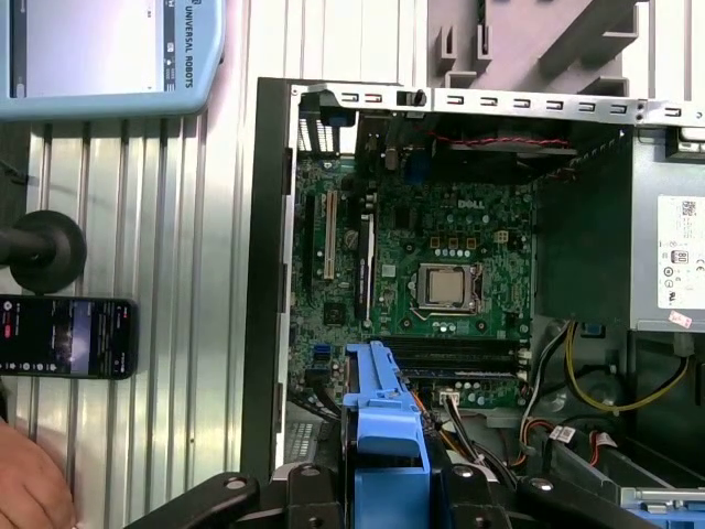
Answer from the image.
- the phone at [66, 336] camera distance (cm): 42.8
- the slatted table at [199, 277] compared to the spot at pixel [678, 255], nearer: spot at pixel [678, 255]
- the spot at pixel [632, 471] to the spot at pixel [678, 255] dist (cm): 17.0
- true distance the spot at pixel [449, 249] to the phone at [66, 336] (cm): 39.0
